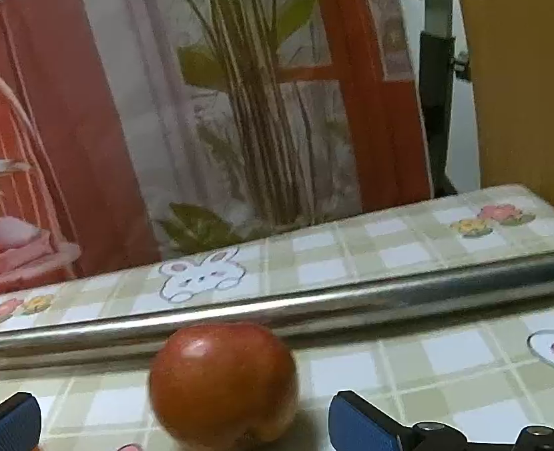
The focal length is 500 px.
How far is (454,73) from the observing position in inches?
32.99

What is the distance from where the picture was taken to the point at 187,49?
0.587 metres

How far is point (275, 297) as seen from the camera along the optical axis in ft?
0.982

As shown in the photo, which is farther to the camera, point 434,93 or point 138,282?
point 434,93

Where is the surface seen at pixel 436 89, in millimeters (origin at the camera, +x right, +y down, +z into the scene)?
(294, -249, 860)

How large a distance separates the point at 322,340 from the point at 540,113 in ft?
1.039

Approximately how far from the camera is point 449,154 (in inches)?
36.72

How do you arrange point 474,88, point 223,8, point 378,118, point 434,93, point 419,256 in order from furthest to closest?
1. point 434,93
2. point 378,118
3. point 223,8
4. point 474,88
5. point 419,256

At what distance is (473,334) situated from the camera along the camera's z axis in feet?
0.898

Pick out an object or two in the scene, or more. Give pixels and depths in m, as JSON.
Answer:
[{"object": "red apple", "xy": [223, 389], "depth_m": 0.201}, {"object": "checked tablecloth", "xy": [442, 382], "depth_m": 0.244}]

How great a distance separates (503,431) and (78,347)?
0.260 m

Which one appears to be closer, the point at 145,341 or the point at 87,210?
the point at 145,341

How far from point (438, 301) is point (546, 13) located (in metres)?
0.295

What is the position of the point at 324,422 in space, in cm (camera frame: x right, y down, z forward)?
(2.5, 9.6, 23.4)

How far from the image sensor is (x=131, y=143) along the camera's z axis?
623 mm

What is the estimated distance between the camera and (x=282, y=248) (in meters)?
0.438

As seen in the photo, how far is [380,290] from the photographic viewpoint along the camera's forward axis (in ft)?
0.947

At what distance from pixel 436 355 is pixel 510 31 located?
0.327m
